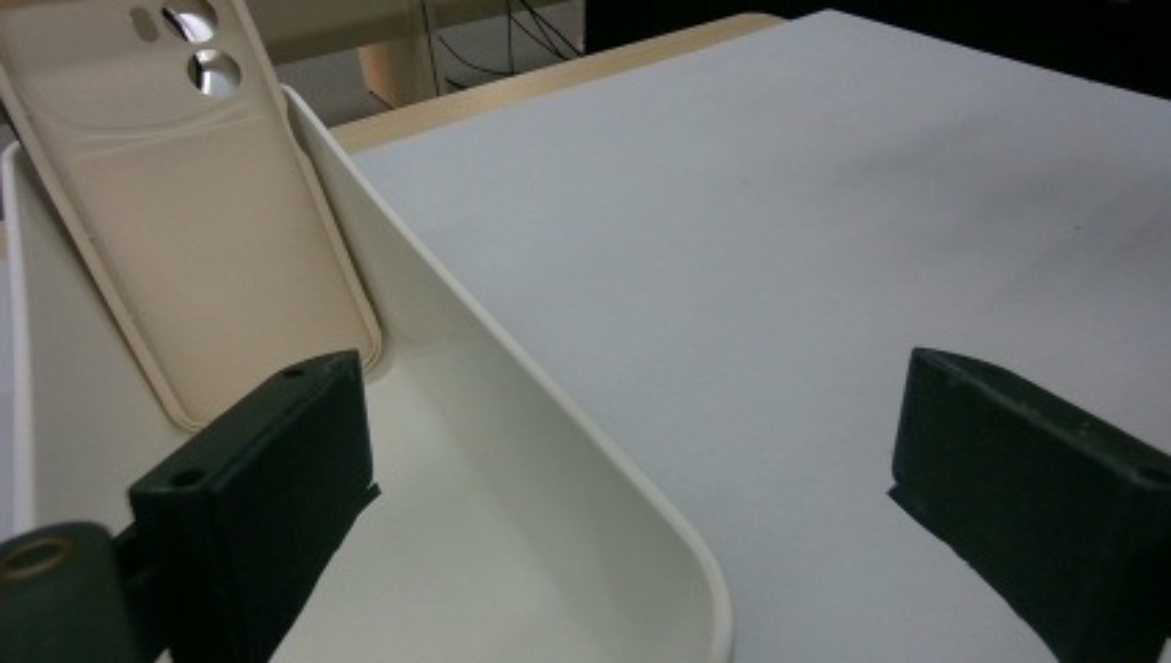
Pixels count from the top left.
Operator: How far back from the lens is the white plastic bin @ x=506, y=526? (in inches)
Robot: Approx. 7.9 in
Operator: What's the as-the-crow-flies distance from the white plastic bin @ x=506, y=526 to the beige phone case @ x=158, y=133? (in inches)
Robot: Approx. 7.9 in
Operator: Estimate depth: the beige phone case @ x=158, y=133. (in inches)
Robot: Approx. 9.0 in
